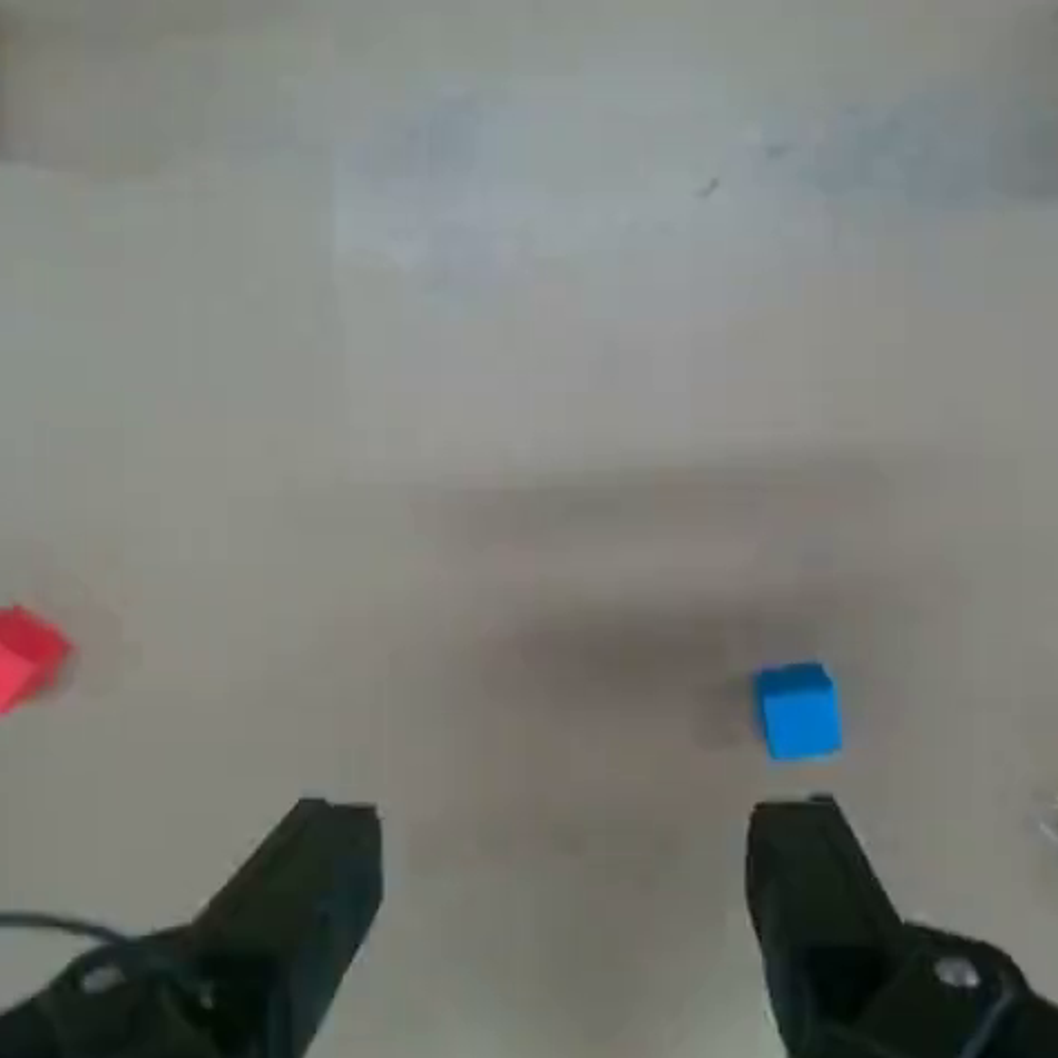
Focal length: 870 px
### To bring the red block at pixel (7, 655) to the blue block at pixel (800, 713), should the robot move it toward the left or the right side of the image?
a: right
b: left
a

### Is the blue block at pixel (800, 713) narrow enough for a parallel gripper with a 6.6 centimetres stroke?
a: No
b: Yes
b

